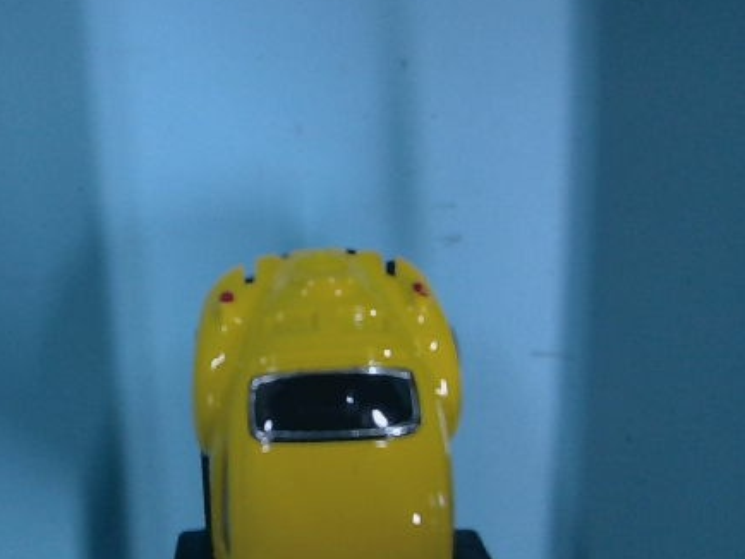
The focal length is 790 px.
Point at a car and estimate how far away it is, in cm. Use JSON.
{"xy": [325, 366], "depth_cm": 12.9}
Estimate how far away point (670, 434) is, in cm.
18.0
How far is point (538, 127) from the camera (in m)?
0.166
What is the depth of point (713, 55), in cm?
16.3
